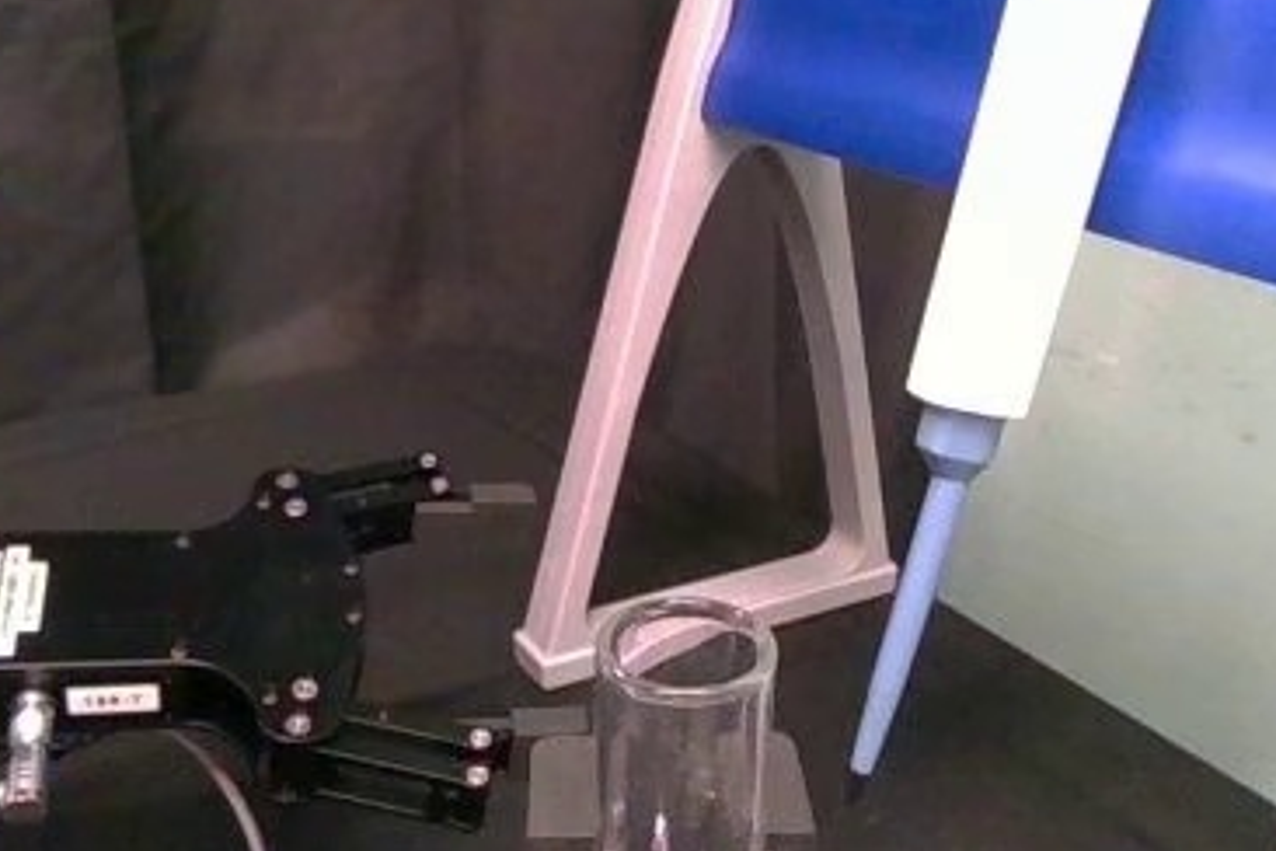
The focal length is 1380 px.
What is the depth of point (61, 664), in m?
0.314
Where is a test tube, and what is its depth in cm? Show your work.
Position in the image: (681, 699)
Edge pixels: (599, 826), (760, 832)
Span in pixels = sqrt((760 - 599)**2 + (832 - 826)**2) = 161 px
Actual span ~ 1.6 cm
Depth = focal length * actual span / span in pixels = 1380 * 1.6 / 161 = 13.7 cm
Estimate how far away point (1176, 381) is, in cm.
80.0
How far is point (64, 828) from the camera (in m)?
0.427
